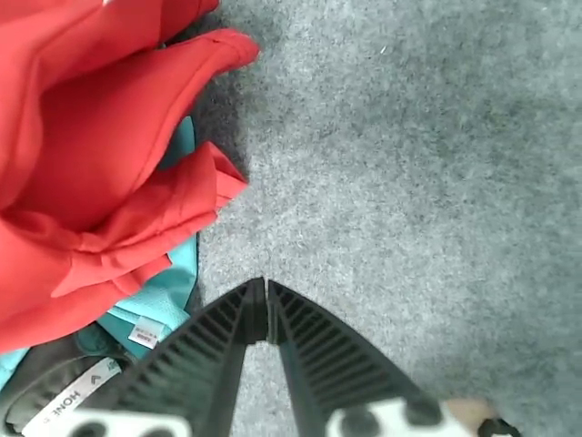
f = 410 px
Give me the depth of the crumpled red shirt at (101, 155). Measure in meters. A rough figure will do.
About 0.12 m
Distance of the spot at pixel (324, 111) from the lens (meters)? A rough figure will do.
About 0.21 m
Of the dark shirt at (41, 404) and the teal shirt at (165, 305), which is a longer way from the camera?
The teal shirt
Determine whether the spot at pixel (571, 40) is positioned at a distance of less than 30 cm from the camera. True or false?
True
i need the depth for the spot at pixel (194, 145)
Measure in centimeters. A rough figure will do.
About 22 cm
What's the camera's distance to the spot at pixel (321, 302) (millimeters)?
About 227 mm
